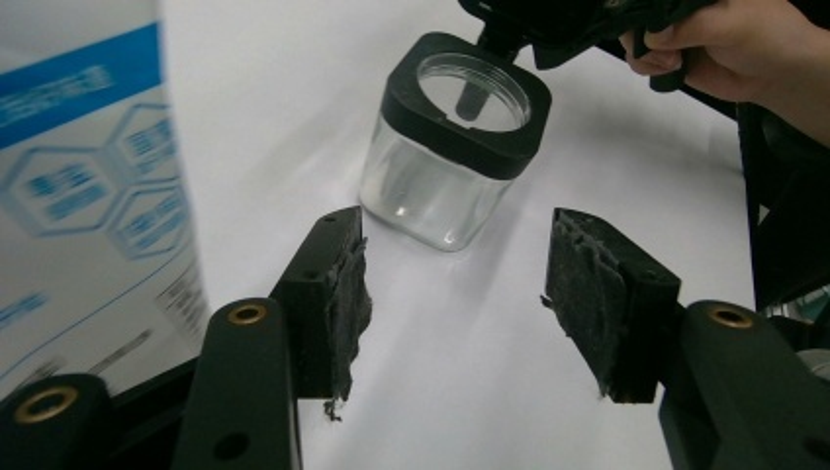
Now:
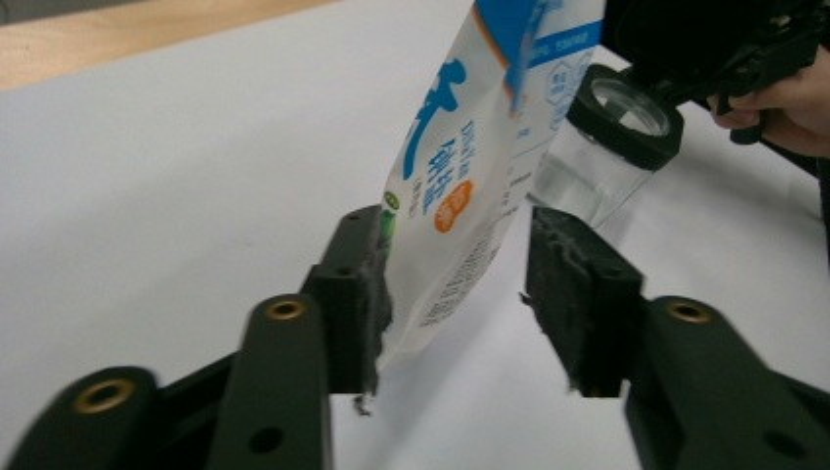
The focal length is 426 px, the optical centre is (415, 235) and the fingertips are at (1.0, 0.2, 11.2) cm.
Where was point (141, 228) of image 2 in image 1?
out of view
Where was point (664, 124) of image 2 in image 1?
[526, 106]
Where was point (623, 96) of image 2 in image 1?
[478, 73]
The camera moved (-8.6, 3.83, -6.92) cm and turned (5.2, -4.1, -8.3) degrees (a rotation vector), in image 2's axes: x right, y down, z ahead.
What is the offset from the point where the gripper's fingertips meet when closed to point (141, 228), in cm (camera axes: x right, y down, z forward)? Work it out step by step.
In image 1: out of view, so can't triangulate
Estimated depth ≈ 20.8 cm
Right of the camera = (x - centre x) * depth / focal length = (141 - 415) * 20.8 / 426 = -13.4 cm
Down from the camera = (y - centre y) * depth / focal length = (228 - 235) * 20.8 / 426 = -0.3 cm
From the fingertips = (right, down, depth) - fingertips = (-13.4, -0.3, 20.8) - (1.0, 0.2, 11.2) = (-14.4, -0.5, 9.6) cm
Between the fingers? no
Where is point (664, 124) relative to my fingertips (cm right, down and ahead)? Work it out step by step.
In image 1: (526, 106)
Lens distortion: small
With the camera's turn undone = (526, 106) rotated by (-5.2, 4.1, 8.3) degrees = (571, 164)
Disparity in x = 571 - 664 = -93 px
Pixels from centre = 571 - 415 = 156 px
Depth = (focal length * move right - pixels from centre * move ahead) / disparity = (426 * (-8.6) - 156 * (-6.92)) / (-93) = (-3663.6 - (-1079.52)) / (-93) = -2584.08 / (-93) = 27.8 cm
Right of the camera ≈ 16.5 cm
Down from the camera ≈ -7.3 cm
From the fingertips = (right, down, depth) - fingertips = (16.5, -7.3, 27.8) - (1.0, 0.2, 11.2) = (15.5, -7.5, 16.6) cm
Between the fingers? no
